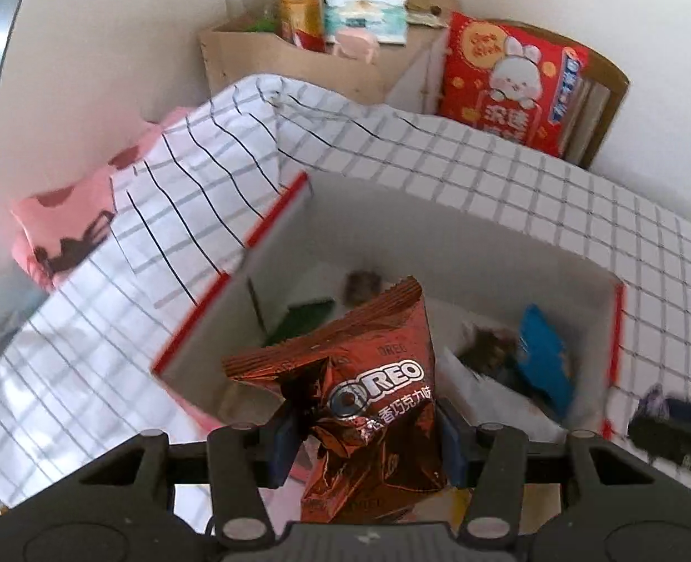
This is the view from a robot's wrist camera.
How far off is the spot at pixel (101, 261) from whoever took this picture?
~15.2 inches.
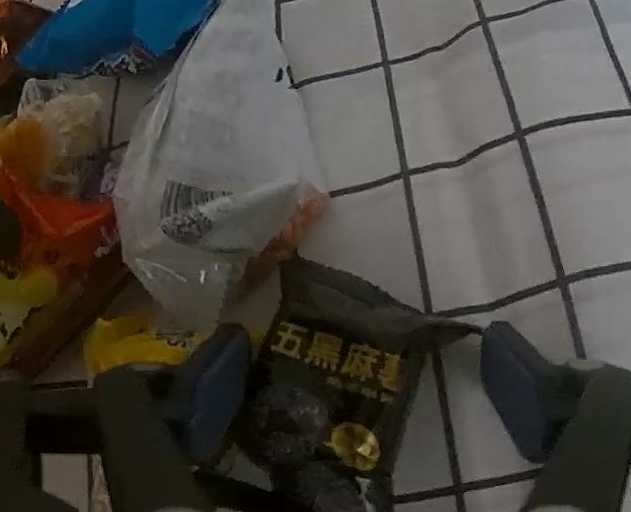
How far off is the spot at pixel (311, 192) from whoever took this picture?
~7.2 inches.
